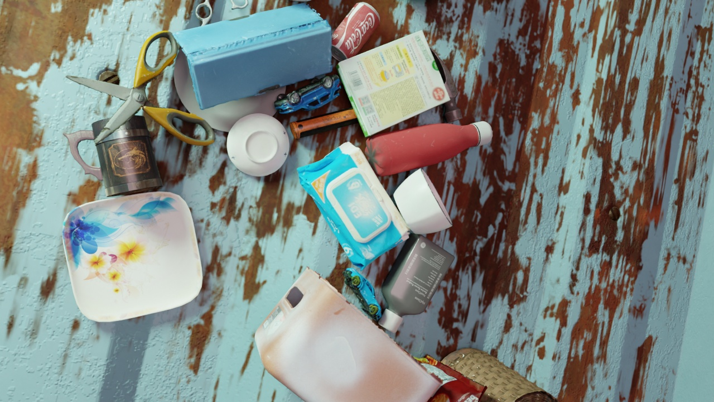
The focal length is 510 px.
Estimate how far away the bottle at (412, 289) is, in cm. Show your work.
Edge pixels: (434, 243), (385, 330)
Physical span ≈ 17.9 cm
Span in the image = sqrt((434 - 385)^2 + (330 - 243)^2) = 100 px
Depth = focal length * physical span / span in the image = 510 * 17.9 / 100 = 91.3 cm
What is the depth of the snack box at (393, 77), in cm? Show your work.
Edge pixels: (350, 102), (437, 65)
Physical span ≈ 16.3 cm
Span in the image = sqrt((437 - 350)^2 + (102 - 65)^2) = 95 px
Depth = focal length * physical span / span in the image = 510 * 16.3 / 95 = 87.5 cm
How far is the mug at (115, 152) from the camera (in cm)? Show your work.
Edge pixels: (73, 156), (150, 136)
Physical span ≈ 11.8 cm
Span in the image = sqrt((150 - 73)^2 + (156 - 136)^2) = 80 px
Depth = focal length * physical span / span in the image = 510 * 11.8 / 80 = 75.2 cm
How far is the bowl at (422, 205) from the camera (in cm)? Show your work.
Edge pixels: (409, 175), (439, 231)
Physical span ≈ 11.1 cm
Span in the image = sqrt((439 - 409)^2 + (231 - 175)^2) = 64 px
Depth = focal length * physical span / span in the image = 510 * 11.1 / 64 = 88.5 cm
